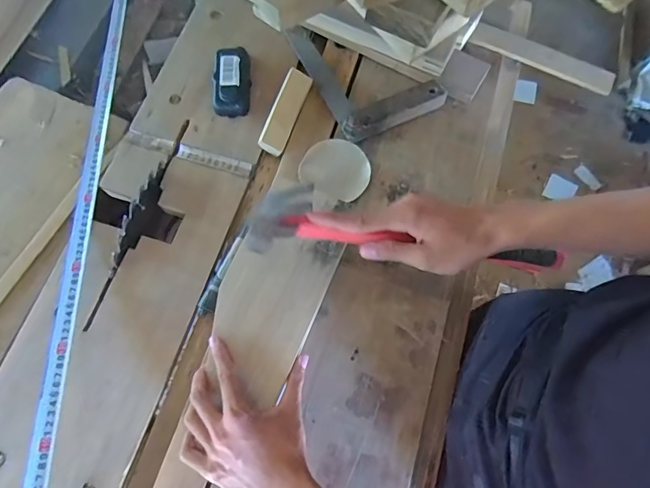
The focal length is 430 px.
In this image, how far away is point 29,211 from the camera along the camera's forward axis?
1.960ft

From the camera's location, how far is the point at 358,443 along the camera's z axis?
0.47 m

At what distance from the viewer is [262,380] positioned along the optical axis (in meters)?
0.46

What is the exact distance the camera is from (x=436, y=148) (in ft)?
1.95

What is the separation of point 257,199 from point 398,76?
27.7 centimetres

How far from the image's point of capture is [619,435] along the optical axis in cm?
27.0

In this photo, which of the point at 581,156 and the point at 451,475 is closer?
the point at 451,475

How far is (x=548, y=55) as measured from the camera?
2.080 feet

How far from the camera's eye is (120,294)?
0.52 meters

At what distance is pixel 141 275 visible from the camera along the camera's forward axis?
0.53 metres

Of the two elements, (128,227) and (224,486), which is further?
(128,227)

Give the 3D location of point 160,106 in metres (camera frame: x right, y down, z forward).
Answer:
(-0.237, -0.199, 0.614)

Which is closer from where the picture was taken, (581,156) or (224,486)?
(224,486)

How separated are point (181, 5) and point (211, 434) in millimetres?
828

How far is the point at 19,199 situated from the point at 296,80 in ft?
1.40

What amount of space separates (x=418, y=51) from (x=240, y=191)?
297 mm

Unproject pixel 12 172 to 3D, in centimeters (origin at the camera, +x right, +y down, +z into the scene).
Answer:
(-45.0, -10.3, 61.4)

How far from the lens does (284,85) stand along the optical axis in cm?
60.1

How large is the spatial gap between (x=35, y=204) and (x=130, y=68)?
34.4cm

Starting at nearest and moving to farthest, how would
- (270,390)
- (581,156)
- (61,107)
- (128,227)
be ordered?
(270,390) → (128,227) → (61,107) → (581,156)

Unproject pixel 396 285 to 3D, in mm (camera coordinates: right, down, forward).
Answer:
(90, 51, 532)

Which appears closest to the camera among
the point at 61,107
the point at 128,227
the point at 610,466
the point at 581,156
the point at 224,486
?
the point at 610,466

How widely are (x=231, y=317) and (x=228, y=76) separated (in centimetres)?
33.8
